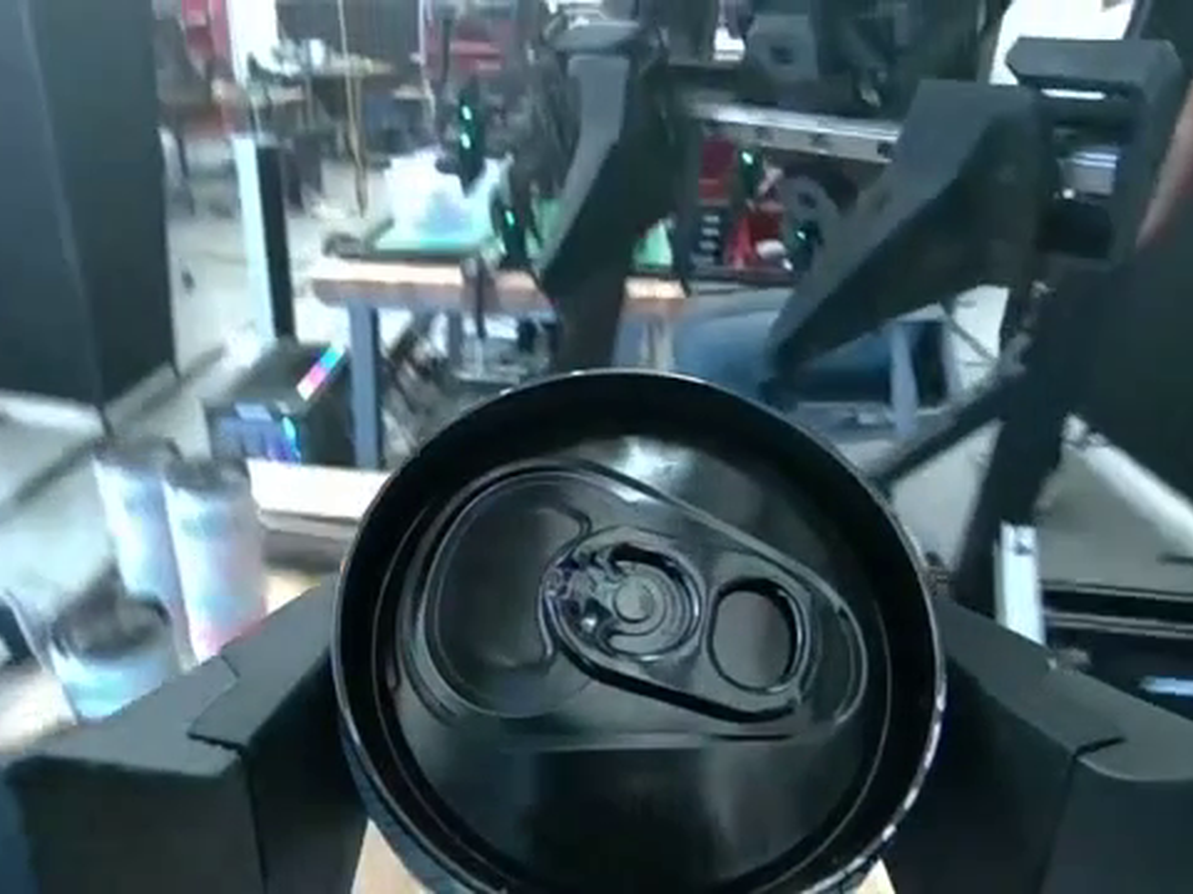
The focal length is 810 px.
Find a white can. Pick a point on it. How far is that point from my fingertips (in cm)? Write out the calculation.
Where the fingertips would meet: pixel (619, 594), depth ~ 11.0 cm
White can: pixel (217, 530), depth ~ 53.2 cm
Forward = object depth - fingertip depth = 53.2 - 11.0 = 42.2 cm
Right of the fingertips ~ -22.6 cm
Down from the fingertips ~ 3.2 cm
Distance = sqrt(forward**2 + right**2 + down**2) = sqrt(42.2**2 + (-22.6)**2 + 3.2**2) = 48.0 cm
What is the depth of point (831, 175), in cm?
24.6
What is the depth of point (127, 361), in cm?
294.8
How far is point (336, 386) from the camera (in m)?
1.951
